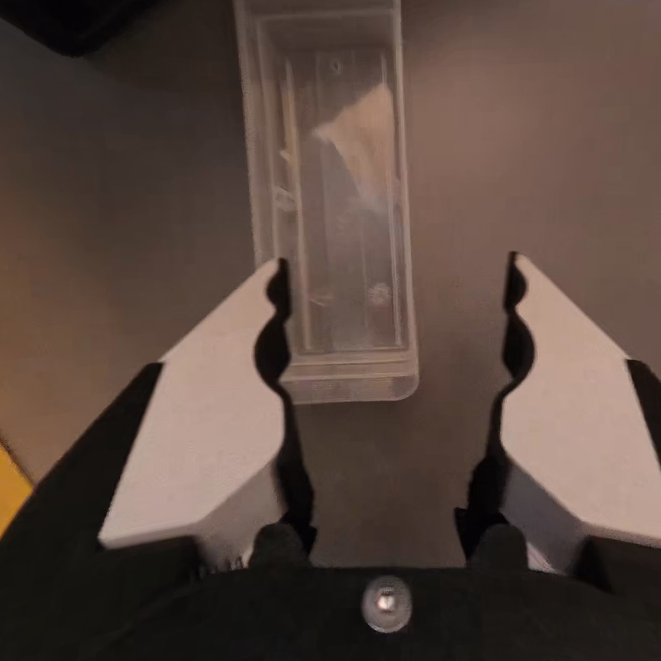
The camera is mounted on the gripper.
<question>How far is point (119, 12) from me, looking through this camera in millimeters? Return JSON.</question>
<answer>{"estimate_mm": 183}</answer>
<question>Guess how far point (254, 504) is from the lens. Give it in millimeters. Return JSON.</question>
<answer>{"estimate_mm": 74}</answer>
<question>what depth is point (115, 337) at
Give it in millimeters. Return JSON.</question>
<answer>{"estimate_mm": 217}</answer>
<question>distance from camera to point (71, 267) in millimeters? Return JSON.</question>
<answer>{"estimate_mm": 217}</answer>
